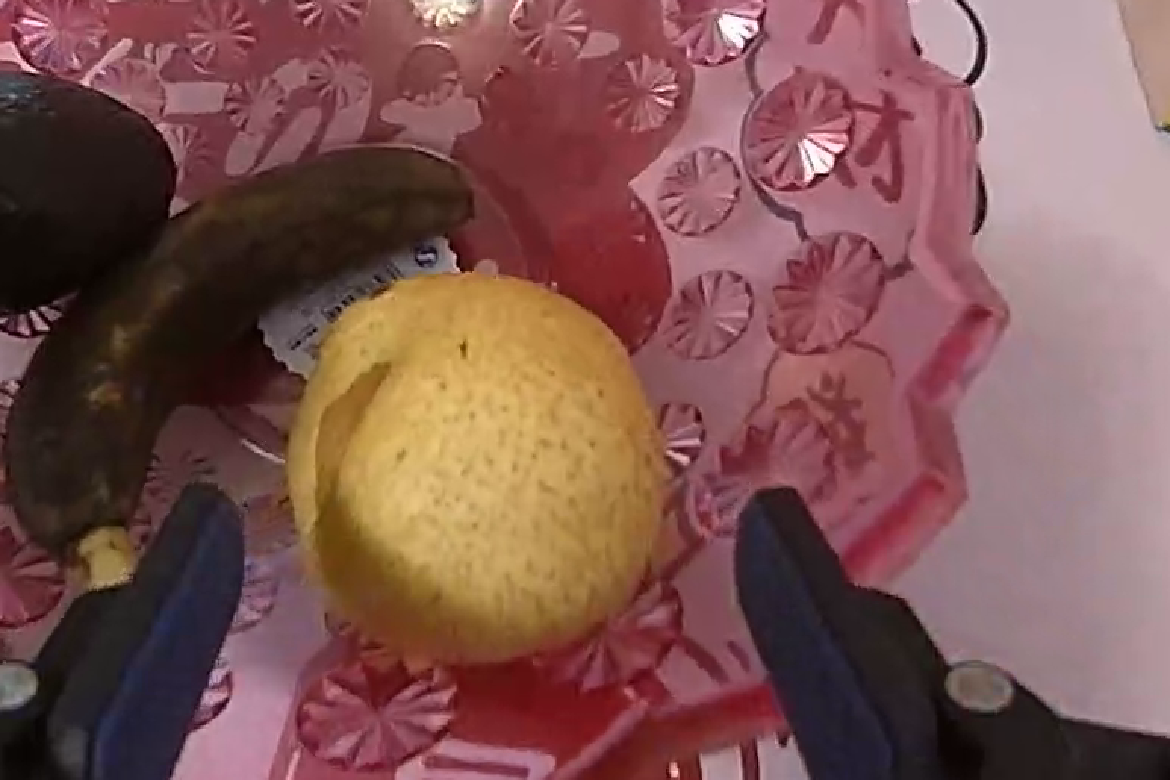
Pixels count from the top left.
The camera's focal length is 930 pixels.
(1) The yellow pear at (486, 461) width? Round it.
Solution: approximately 6 centimeters
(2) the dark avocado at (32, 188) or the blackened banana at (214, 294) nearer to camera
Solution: the dark avocado
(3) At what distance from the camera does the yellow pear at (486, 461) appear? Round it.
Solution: approximately 13 centimeters
